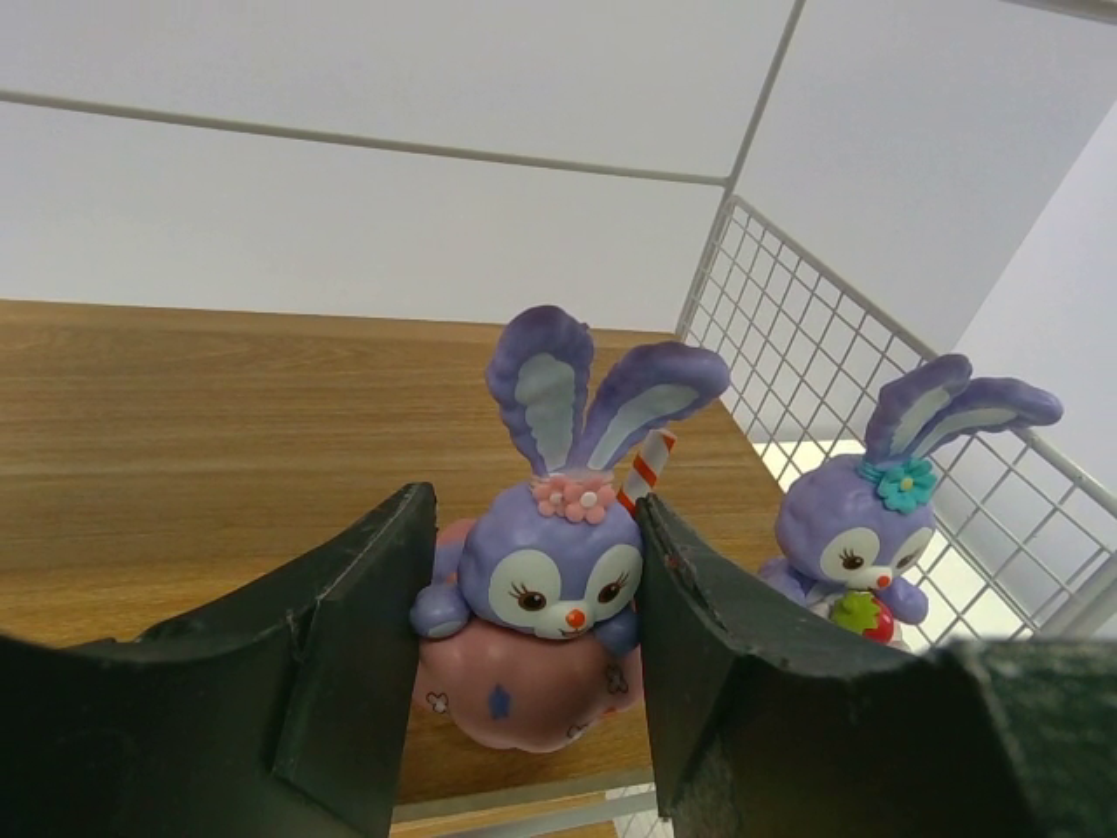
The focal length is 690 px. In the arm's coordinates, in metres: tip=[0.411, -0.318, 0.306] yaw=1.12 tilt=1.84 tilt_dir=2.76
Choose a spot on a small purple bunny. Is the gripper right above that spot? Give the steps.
Small purple bunny: pixel (856, 524)
Where the gripper would land: (498, 622)
Offset right in the image ≈ 0.071 m
Offset up in the image ≈ 0.000 m
Image right, in the arm's axes = (cos(yaw), sin(yaw)) = (cos(1.12), sin(1.12)) = (0.436, 0.900)
Image up, in the arm's axes = (-sin(yaw), cos(yaw)) = (-0.900, 0.436)
Move = offset right * image right + offset up * image up = 0.071 * (0.436, 0.900) + 0.000 * (-0.900, 0.436) = (0.031, 0.064) m
Goal = tip + move = (0.411, -0.318) + (0.031, 0.064) = (0.442, -0.254) m
Length of the move = sqrt(0.031^2 + 0.064^2) = 0.071 m
Lined up (within 0.02 m)? 0.071 >= 0.02, so no
